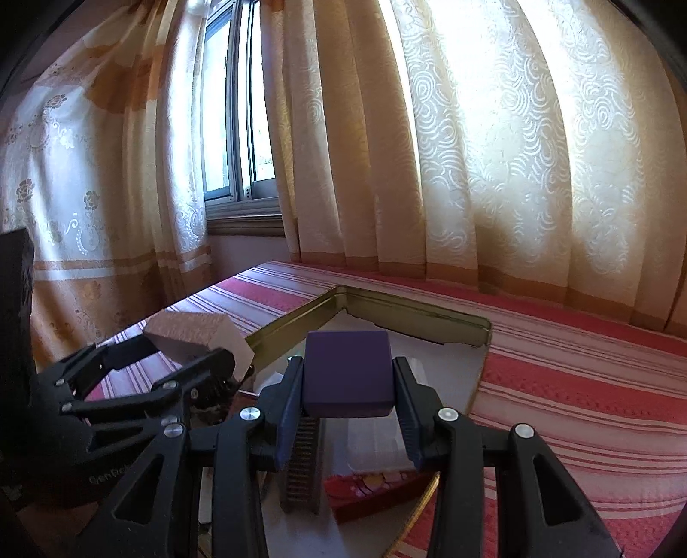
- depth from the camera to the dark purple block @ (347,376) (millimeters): 108
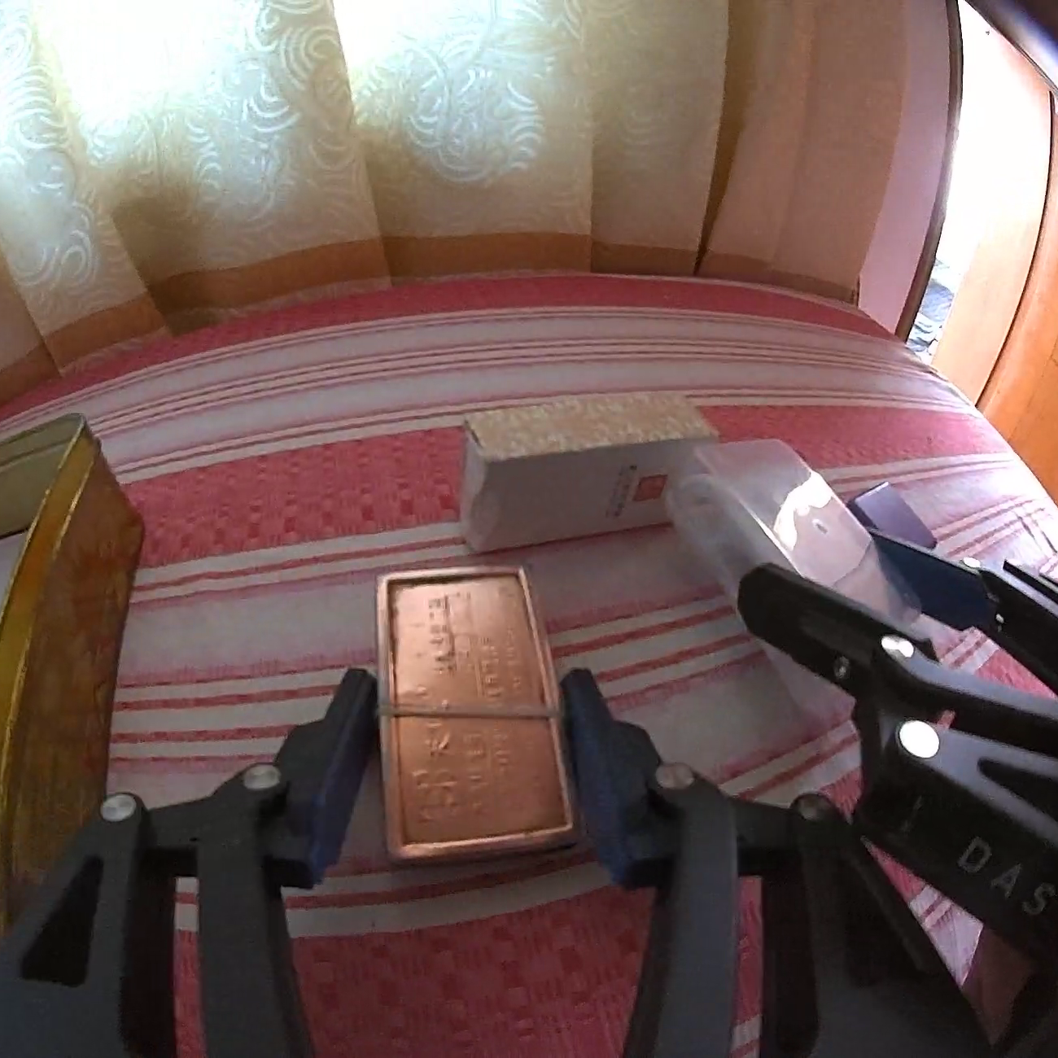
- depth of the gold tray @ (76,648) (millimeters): 106
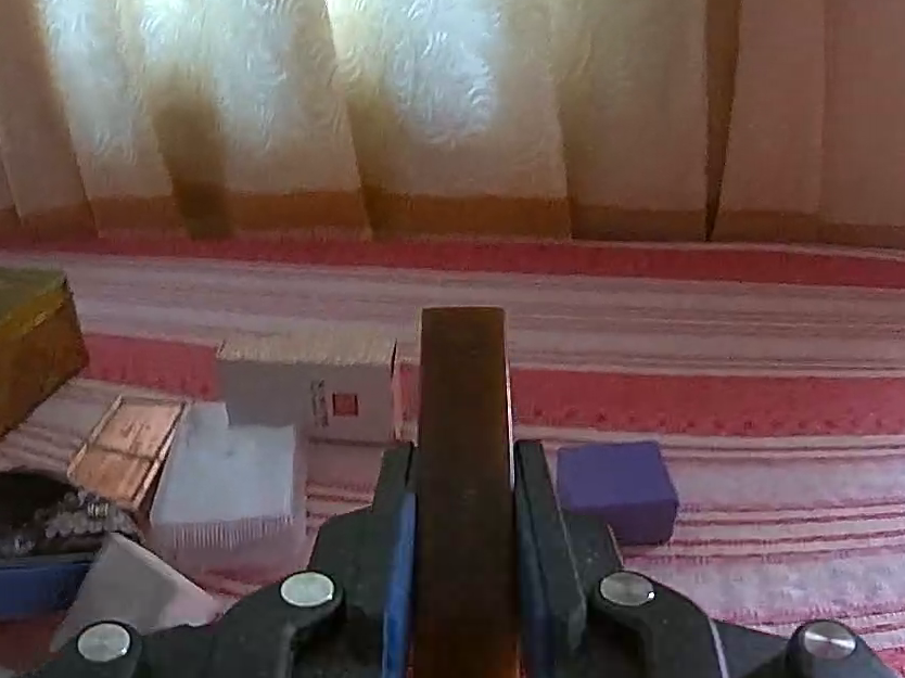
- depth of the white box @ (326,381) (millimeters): 272
